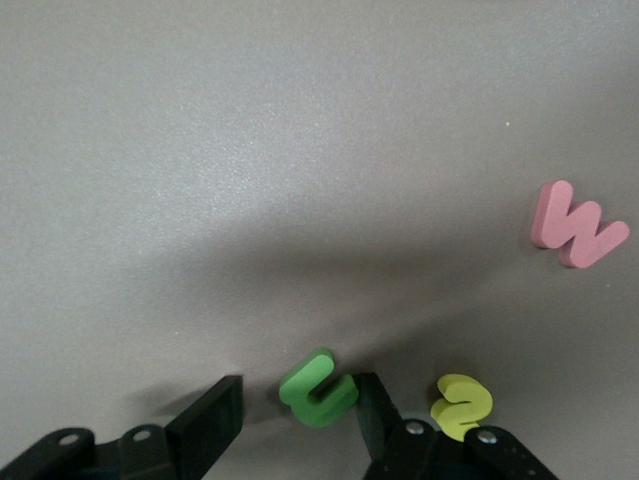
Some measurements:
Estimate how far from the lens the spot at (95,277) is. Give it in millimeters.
Roughly 142 mm.
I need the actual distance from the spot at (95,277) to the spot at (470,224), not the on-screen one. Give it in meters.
0.143 m or so.
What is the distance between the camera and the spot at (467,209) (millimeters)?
Roughly 149 mm.
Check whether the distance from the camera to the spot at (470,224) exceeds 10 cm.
Yes.
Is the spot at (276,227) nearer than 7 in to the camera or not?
Yes.
